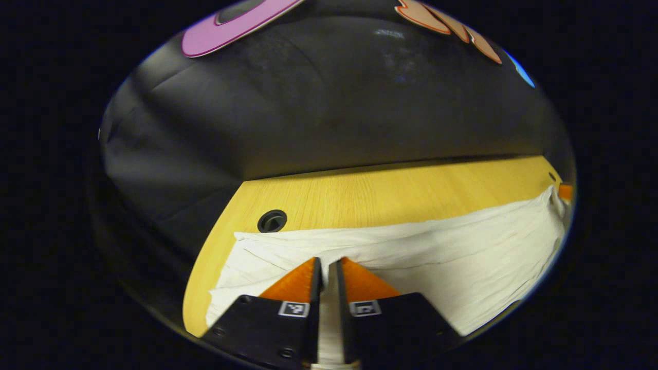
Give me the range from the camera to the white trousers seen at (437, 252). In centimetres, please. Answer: Maybe 12.3 centimetres.
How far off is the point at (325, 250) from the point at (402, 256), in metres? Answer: That's roughly 0.077 metres.
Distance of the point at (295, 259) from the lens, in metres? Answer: About 0.160 metres from the camera.
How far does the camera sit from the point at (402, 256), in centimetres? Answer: Roughly 13.2 centimetres.
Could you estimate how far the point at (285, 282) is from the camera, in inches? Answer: Roughly 3.6 inches from the viewpoint.
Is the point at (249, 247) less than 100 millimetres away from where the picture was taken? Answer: No
